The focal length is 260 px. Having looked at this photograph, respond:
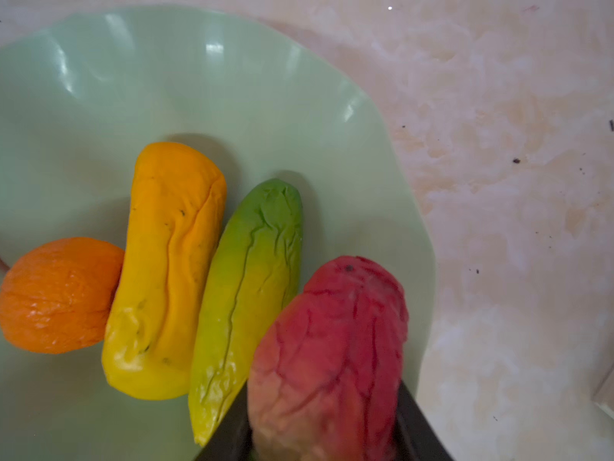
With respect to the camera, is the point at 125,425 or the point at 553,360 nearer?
the point at 125,425

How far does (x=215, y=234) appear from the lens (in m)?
0.14

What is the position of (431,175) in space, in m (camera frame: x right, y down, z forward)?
(0.087, -0.036, 0.177)

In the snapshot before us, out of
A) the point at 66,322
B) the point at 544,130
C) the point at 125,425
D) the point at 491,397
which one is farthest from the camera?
the point at 544,130

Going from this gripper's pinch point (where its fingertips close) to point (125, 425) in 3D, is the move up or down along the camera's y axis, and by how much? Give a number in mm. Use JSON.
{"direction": "down", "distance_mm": 42}

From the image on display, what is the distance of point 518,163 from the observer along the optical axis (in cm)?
18.0

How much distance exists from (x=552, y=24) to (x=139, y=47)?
0.939ft

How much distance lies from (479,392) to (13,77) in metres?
0.29

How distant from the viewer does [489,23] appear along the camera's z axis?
0.19 metres

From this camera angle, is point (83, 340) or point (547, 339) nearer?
point (83, 340)

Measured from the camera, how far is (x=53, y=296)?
0.11m

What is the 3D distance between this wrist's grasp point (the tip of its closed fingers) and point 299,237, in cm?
6.1

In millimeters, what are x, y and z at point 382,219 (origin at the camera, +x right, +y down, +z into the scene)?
(35, -5, 118)

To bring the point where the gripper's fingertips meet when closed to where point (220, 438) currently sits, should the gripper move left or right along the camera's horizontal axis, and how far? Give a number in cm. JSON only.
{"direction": "left", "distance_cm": 2.5}

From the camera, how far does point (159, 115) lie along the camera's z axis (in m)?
0.14

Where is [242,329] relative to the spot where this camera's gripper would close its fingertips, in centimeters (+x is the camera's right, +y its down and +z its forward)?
(-3.2, -1.1, 1.9)

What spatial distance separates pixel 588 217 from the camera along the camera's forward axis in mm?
178

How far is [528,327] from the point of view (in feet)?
0.55

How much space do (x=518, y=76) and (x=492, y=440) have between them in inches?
9.48

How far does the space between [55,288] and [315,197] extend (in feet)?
0.39

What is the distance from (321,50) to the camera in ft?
0.60

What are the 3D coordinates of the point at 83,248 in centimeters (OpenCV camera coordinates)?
(-9.9, 0.8, 12.1)

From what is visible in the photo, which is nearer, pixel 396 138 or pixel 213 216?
pixel 213 216

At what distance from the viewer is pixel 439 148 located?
0.18 m

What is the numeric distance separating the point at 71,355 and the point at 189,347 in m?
0.07

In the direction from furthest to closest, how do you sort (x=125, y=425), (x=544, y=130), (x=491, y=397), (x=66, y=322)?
(x=544, y=130) → (x=491, y=397) → (x=125, y=425) → (x=66, y=322)

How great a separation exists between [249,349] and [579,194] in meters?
0.24
